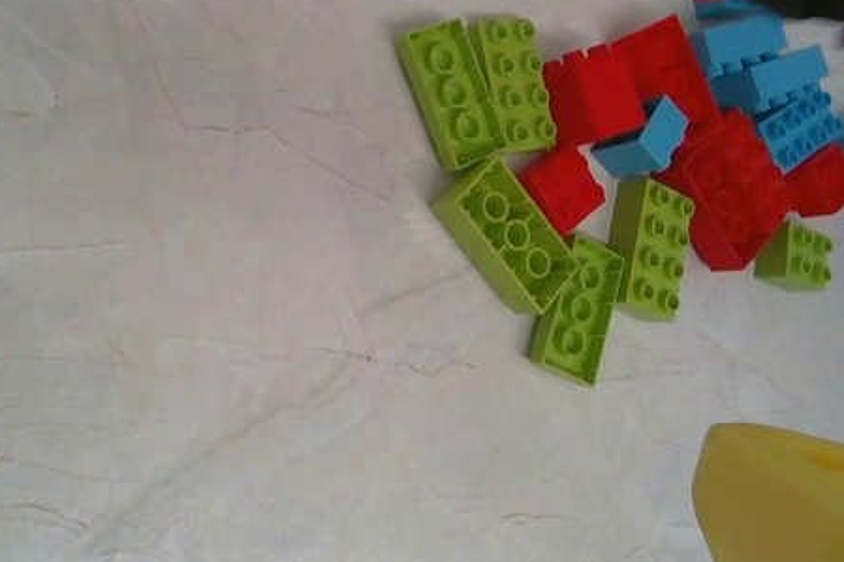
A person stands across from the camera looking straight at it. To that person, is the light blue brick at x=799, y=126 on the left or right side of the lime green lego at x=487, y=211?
left
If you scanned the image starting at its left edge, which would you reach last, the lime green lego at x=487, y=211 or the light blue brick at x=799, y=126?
the light blue brick
